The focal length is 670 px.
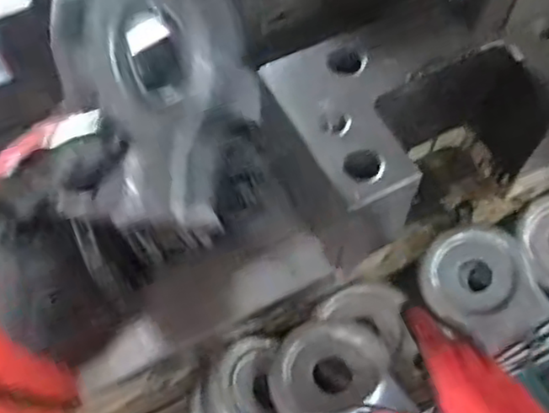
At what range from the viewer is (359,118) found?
47.3 cm

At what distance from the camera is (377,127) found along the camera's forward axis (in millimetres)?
466

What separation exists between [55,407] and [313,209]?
0.908ft

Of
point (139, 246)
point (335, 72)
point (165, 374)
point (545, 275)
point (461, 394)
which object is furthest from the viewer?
point (545, 275)

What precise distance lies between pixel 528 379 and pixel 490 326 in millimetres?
490

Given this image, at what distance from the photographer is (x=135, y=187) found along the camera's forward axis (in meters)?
0.30

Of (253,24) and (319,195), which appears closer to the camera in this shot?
(319,195)

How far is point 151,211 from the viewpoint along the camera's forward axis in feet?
1.01

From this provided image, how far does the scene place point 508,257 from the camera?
0.58 metres

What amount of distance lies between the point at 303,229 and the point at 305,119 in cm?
9.1

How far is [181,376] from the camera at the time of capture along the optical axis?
1.857ft

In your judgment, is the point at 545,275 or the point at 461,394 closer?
the point at 461,394

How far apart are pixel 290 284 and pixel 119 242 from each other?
0.808 feet

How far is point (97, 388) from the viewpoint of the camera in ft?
1.82

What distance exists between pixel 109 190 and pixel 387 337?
0.33 metres

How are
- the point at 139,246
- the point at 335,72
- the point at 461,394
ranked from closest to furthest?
1. the point at 139,246
2. the point at 461,394
3. the point at 335,72

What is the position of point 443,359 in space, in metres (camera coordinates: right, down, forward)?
(0.116, 0.105, 0.450)

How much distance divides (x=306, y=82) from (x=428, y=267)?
0.692 feet

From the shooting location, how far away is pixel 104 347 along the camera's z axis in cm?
30.2

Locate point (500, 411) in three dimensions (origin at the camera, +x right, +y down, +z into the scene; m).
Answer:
(0.144, 0.131, 0.417)

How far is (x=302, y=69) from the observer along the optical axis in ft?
1.63

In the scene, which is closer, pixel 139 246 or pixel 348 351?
pixel 139 246

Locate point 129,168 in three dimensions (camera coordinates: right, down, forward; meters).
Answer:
(-0.065, -0.017, 0.302)
